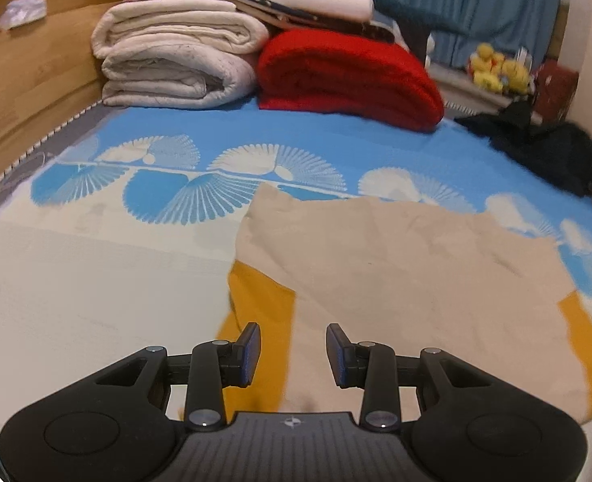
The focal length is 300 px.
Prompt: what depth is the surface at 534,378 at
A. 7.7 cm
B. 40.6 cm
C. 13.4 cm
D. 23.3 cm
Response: D. 23.3 cm

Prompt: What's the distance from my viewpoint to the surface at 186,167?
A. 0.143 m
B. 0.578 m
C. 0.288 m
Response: B. 0.578 m

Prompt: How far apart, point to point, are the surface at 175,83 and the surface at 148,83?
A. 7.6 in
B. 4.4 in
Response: B. 4.4 in

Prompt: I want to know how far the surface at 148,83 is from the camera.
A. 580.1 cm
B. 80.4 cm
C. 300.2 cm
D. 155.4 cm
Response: B. 80.4 cm

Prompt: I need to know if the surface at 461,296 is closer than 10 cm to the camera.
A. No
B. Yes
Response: A. No

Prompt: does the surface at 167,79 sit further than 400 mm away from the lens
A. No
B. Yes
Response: B. Yes

